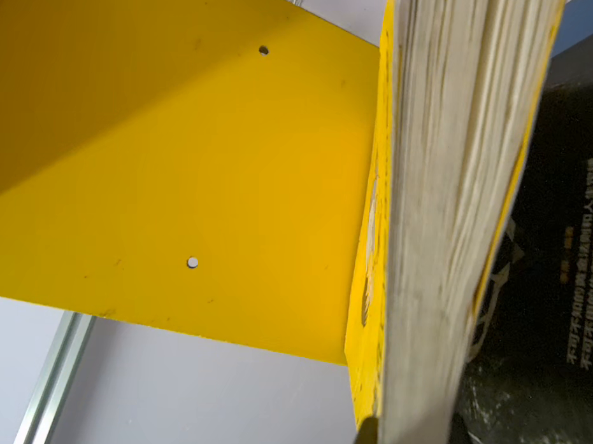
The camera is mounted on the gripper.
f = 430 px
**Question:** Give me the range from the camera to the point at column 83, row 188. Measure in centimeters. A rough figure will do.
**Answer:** 26 cm

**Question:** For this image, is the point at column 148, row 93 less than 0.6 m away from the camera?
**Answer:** Yes

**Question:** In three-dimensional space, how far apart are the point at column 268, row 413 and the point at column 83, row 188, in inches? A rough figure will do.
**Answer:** 19 in

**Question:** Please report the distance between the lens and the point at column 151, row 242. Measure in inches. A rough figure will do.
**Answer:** 10 in

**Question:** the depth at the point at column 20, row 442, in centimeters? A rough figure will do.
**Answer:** 59 cm

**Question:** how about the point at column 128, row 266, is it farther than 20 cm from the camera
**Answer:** Yes

